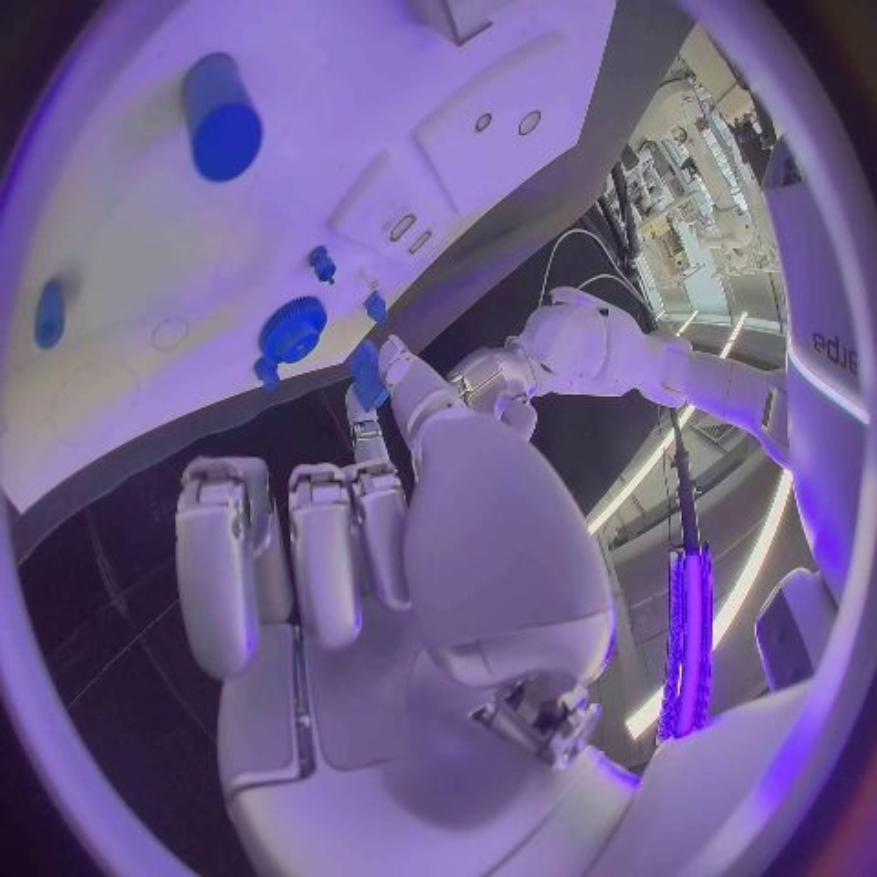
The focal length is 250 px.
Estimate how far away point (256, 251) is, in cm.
9.9
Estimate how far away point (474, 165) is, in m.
0.14
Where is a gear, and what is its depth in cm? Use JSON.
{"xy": [289, 331], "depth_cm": 16.6}
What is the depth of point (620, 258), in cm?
51.1
